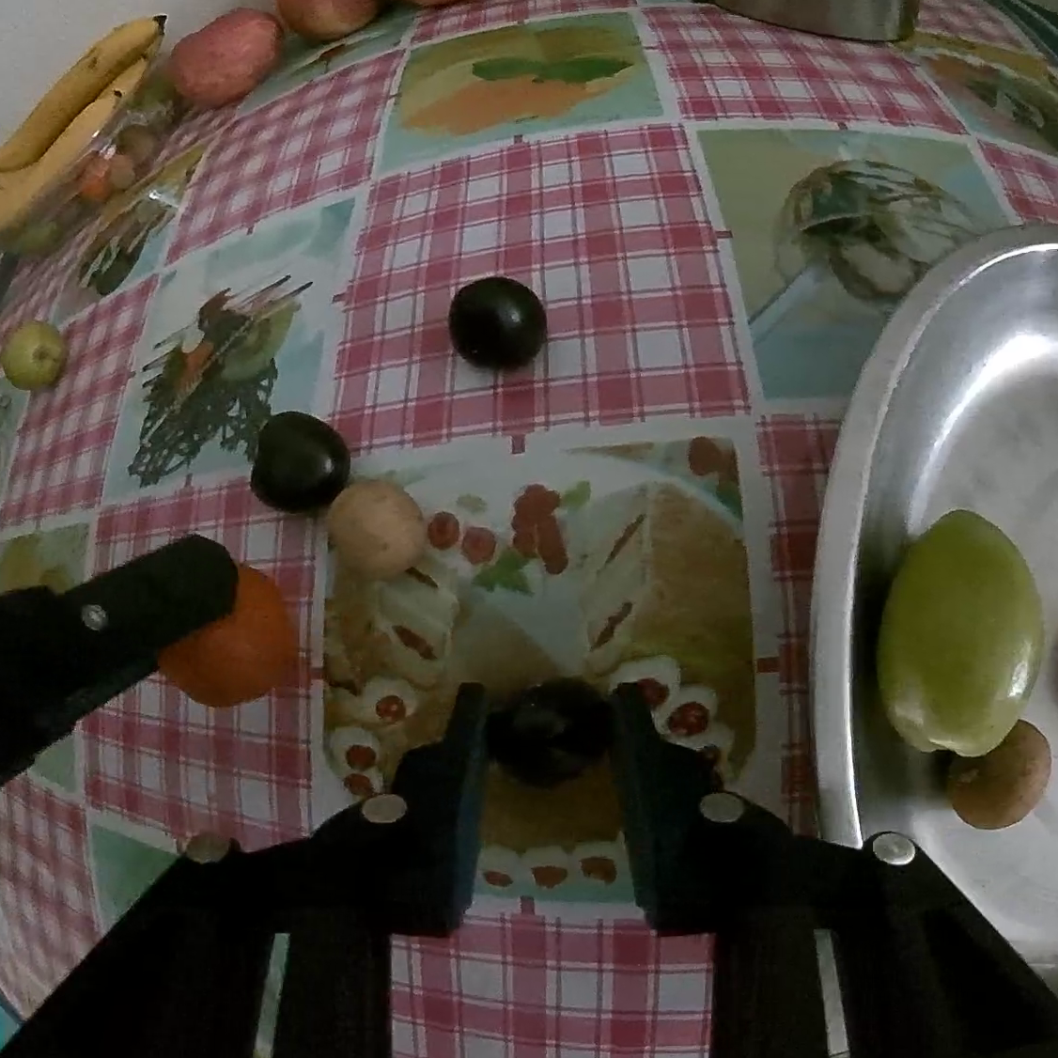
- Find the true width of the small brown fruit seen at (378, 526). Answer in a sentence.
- The width across the small brown fruit seen at (378, 526) works out to 2.6 centimetres.
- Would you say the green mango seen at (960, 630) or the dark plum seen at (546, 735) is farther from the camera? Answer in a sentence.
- In terms of distance to the camera, between the green mango seen at (960, 630) and the dark plum seen at (546, 735) the larger belongs to the dark plum.
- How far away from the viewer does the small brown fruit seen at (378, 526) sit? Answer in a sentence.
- The range from the camera to the small brown fruit seen at (378, 526) is 13.4 centimetres.
